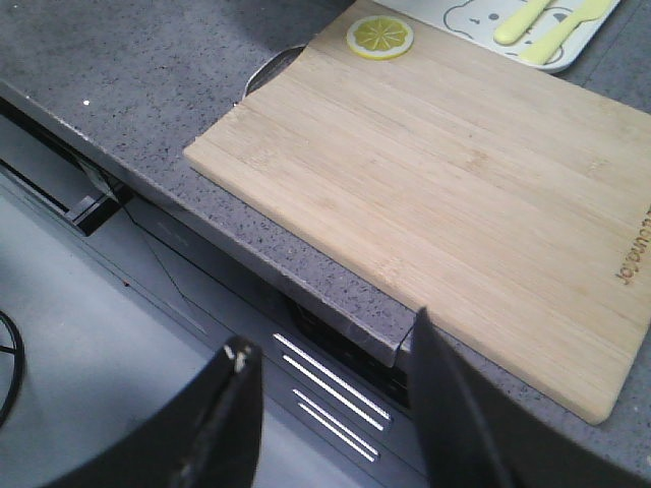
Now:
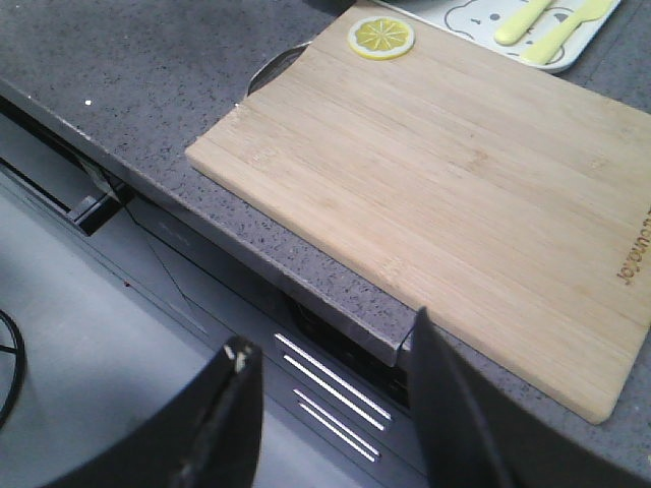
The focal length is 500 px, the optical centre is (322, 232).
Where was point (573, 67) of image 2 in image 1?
[572, 67]
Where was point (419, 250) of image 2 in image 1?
[418, 251]
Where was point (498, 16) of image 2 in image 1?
[498, 16]
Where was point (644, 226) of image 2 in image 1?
[643, 226]
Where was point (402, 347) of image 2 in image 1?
[400, 347]
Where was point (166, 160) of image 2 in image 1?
[164, 160]
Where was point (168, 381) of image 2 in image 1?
[167, 381]
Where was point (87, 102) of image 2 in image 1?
[86, 102]
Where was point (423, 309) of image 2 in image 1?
[422, 310]
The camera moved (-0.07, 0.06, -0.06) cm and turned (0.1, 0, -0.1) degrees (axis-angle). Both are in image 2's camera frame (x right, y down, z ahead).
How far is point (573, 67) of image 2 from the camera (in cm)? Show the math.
Match in image 1: (572, 67)
Lens distortion: small
Corrected for the turn = (572, 67) rotated by (-0.1, 0, 0.1) degrees = (572, 68)
Parallax in x = 572 − 573 = -1 px, too small to triangulate
Depth ≈ 44.3 cm
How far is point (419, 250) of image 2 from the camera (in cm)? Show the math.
Match in image 1: (418, 251)
Lens distortion: small
Corrected for the turn = (418, 251) rotated by (-0.1, 0, 0.1) degrees = (418, 252)
Parallax in y = 252 − 250 = 2 px, too small to triangulate
Depth ≈ 33.2 cm
